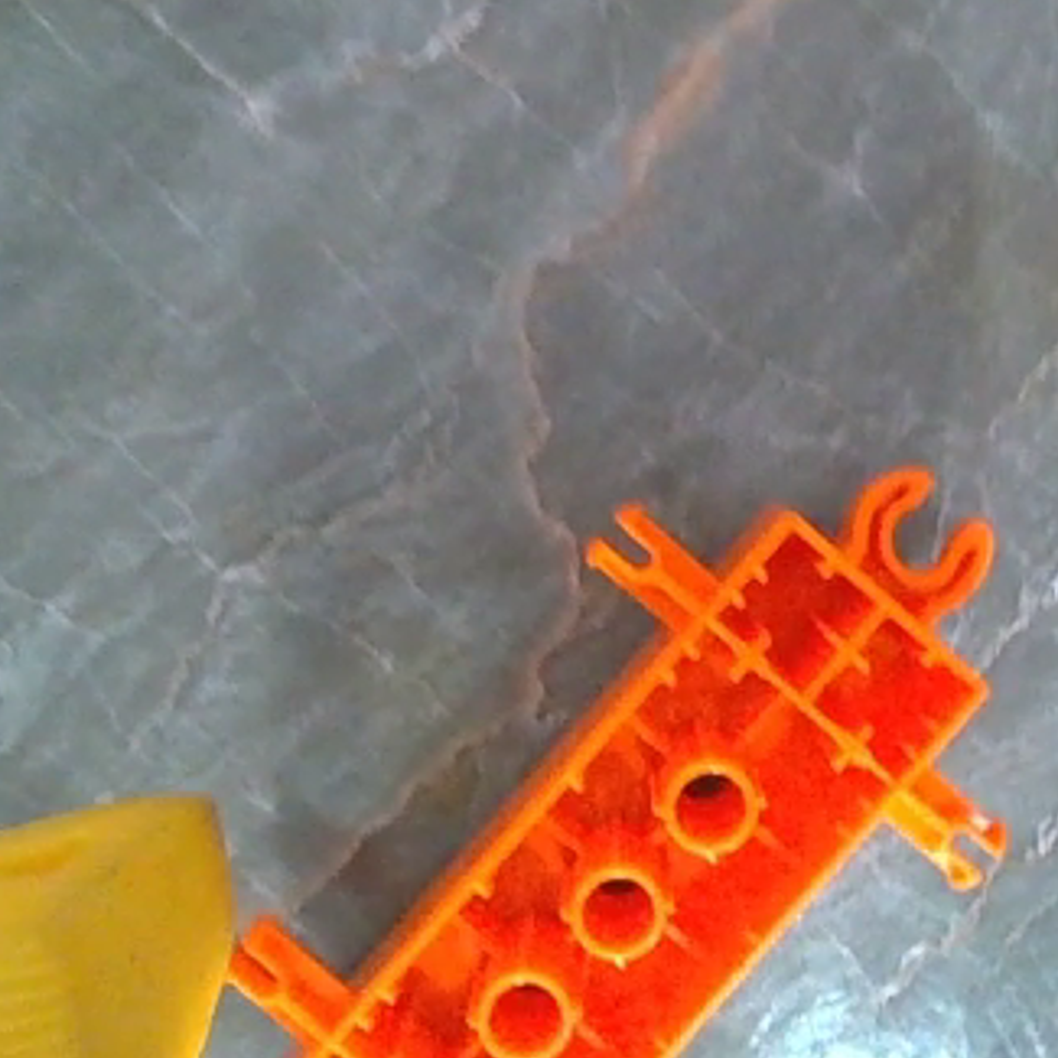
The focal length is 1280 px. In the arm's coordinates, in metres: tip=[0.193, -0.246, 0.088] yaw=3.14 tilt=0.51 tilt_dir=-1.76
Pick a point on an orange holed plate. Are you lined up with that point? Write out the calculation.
Orange holed plate: at (675, 870)
Spot straight below the gripper: (661, 700)
Error right in the picture ≈ 0.001 m
Error up in the picture ≈ -0.022 m
Picture right, in the arm's axes = (cos(yaw), sin(yaw)) = (cos(3.14), sin(3.14)) = (-1.000, 0.002)
Picture up, in the arm's axes = (-sin(yaw), cos(yaw)) = (-0.002, -1.000)
Move = error right · picture right + error up · picture up = 0.001 · (-1.000, 0.002) + (-0.022) · (-0.002, -1.000) = (-0.001, 0.022) m
Target = tip + move = (0.193, -0.246) + (-0.001, 0.022) = (0.192, -0.224) m
Length of the move = √((-0.001)² + 0.022²) = 0.022 m
Lined up (within 0.02 m)? 0.022 ≥ 0.02, so no
